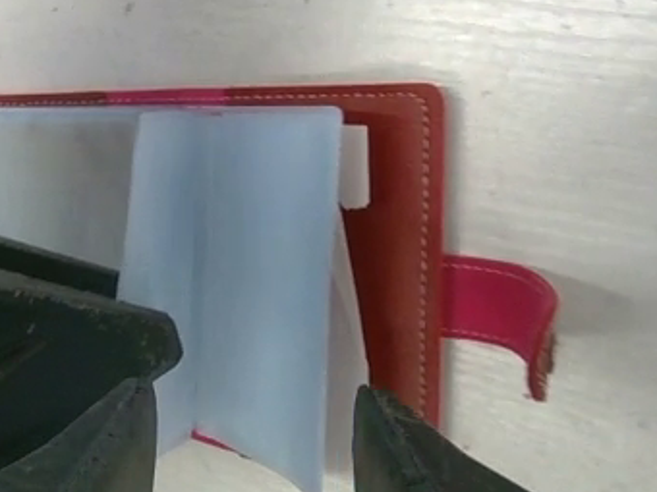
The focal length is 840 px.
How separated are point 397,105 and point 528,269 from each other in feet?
0.168

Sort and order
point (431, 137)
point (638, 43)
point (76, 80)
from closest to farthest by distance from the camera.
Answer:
point (638, 43) < point (431, 137) < point (76, 80)

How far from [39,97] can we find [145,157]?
5.9 cm

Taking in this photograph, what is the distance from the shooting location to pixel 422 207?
214mm

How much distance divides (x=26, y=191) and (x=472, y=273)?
0.447 ft

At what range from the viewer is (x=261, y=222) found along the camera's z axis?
0.709 ft

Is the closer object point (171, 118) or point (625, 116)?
point (625, 116)

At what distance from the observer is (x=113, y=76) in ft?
0.796

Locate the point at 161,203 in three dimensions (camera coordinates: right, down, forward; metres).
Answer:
(-0.044, -0.011, 0.218)

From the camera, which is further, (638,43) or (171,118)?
(171,118)

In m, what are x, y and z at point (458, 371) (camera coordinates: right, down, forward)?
(0.033, 0.033, 0.219)

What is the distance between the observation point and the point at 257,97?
0.742 ft

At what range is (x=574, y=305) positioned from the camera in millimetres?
205

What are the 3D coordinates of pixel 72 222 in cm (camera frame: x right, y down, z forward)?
(-7.7, -0.7, 24.6)

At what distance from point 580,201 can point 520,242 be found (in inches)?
0.66

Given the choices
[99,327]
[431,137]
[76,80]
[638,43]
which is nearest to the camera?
[99,327]

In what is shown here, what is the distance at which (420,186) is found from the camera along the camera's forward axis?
21.3 cm

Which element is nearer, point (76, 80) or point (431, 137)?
point (431, 137)

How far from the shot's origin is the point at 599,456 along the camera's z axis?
0.686 feet

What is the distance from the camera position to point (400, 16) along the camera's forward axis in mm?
208

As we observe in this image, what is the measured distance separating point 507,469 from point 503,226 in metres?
0.064

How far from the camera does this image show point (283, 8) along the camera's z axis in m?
0.219

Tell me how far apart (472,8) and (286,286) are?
8.0 centimetres
